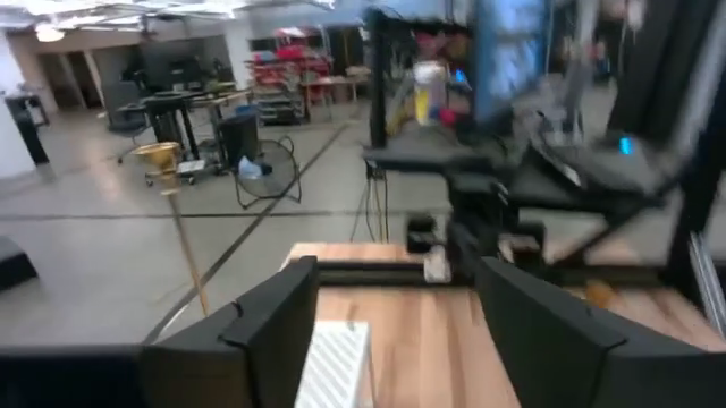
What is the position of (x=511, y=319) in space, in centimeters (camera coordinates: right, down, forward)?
(3.4, 2.6, 8.7)

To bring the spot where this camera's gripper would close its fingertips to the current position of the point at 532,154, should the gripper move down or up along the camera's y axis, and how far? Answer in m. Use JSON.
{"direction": "up", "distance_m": 0.176}

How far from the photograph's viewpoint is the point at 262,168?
11.763 feet

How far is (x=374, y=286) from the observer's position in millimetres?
755

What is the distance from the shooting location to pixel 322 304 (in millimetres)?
707

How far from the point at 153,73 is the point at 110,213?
1590 mm

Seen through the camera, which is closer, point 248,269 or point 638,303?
point 638,303

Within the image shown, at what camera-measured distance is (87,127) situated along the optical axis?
18.174ft

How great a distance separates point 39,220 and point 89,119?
2.884m

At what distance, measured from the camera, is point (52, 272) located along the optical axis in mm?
2507

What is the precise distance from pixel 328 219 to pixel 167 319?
139.3 cm

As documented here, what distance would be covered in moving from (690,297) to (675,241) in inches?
3.95

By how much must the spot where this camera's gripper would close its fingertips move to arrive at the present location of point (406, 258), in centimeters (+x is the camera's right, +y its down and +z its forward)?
(8.0, 9.6, 71.4)

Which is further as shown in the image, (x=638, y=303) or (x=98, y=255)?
(x=98, y=255)

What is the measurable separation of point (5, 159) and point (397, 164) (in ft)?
18.400

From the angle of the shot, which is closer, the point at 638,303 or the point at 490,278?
the point at 490,278

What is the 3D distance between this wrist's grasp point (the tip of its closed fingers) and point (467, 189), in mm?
421

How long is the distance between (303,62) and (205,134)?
1506mm

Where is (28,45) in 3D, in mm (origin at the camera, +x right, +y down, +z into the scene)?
(-4427, -2121, 4781)

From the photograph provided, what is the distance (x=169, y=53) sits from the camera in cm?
393.9

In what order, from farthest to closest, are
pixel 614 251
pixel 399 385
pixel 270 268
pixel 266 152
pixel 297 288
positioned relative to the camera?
pixel 266 152, pixel 270 268, pixel 614 251, pixel 399 385, pixel 297 288

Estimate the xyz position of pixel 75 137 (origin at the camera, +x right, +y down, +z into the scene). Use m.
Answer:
(-4.342, -1.041, 5.423)

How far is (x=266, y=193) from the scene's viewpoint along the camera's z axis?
3.462m

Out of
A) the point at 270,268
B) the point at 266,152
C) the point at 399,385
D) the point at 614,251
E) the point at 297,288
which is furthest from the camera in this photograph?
the point at 266,152

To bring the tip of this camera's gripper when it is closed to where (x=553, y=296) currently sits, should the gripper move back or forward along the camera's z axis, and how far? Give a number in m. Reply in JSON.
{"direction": "back", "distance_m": 0.031}

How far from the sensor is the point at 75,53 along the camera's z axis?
4979 mm

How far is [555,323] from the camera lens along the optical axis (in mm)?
70
